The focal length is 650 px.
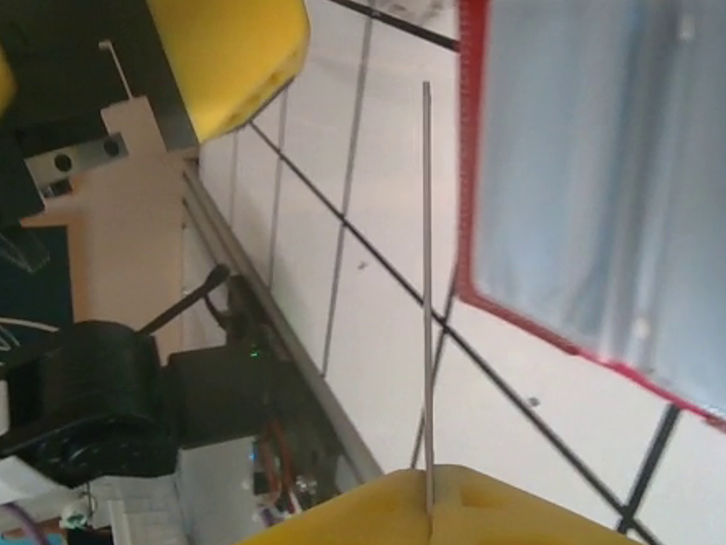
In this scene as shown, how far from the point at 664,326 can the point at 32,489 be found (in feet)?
1.145

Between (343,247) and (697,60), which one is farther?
(343,247)

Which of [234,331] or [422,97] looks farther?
[234,331]

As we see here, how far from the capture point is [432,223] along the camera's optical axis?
25.4cm

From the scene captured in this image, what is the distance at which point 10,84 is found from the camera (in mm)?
113

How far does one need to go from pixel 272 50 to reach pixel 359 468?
21.7 centimetres

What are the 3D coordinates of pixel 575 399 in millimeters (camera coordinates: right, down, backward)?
(63, 38, -190)

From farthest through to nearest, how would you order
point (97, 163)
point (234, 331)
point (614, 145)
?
point (234, 331) > point (97, 163) > point (614, 145)

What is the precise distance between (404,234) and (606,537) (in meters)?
0.213

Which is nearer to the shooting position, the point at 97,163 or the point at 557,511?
the point at 557,511

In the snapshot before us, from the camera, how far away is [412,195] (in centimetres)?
26.6

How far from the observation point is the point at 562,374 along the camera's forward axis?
0.637ft

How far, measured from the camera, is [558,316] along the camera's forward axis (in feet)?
0.617

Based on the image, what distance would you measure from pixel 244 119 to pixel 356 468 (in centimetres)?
19.5

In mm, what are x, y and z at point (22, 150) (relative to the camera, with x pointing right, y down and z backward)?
(-105, -38, -208)

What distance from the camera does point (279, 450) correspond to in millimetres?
423

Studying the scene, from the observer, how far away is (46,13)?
20.0cm

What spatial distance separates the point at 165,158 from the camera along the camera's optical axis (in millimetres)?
667

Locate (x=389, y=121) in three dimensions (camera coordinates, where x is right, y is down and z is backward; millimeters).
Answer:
(12, -65, -277)

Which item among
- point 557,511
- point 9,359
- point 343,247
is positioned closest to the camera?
point 557,511

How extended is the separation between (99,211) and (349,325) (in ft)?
1.403

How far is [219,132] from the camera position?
219 mm

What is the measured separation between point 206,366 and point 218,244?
18.1cm
